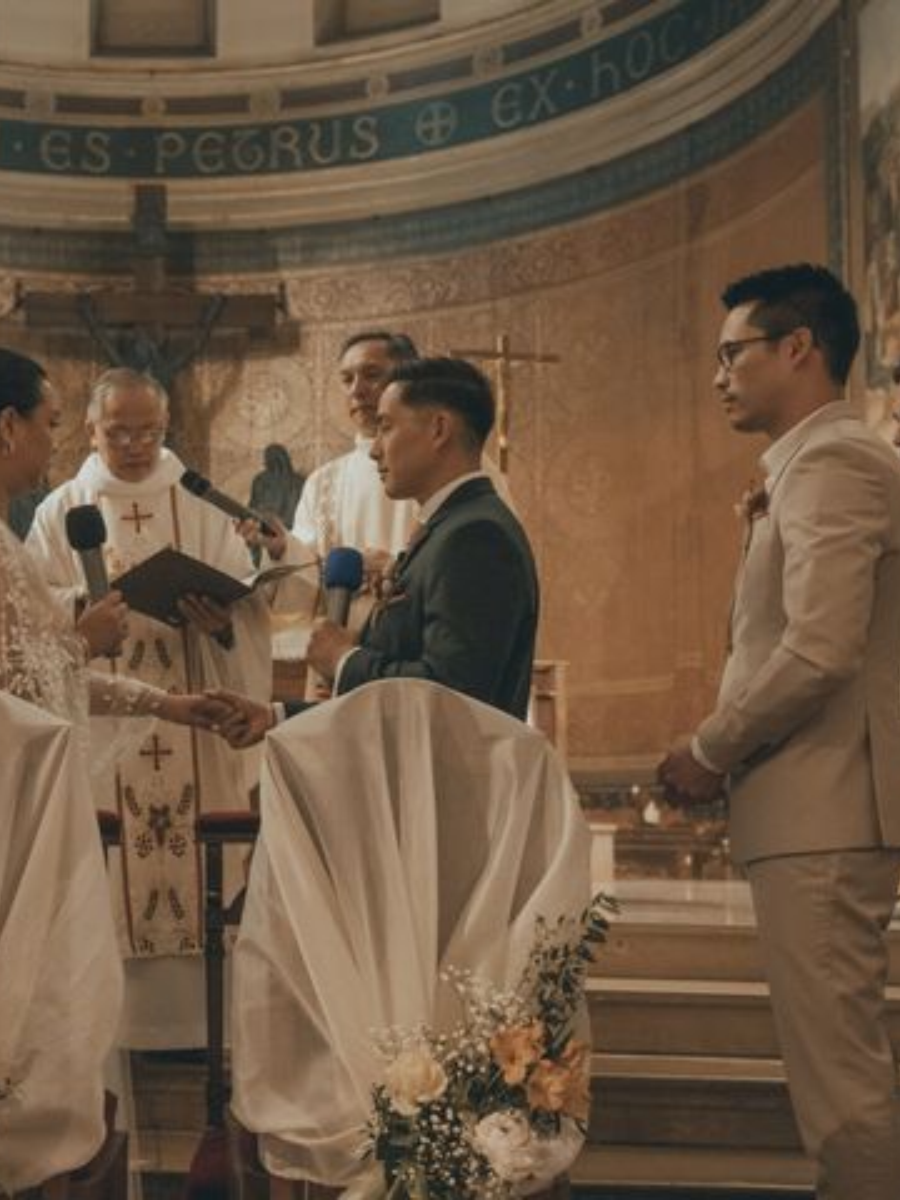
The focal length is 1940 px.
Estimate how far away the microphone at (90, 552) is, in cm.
415.2
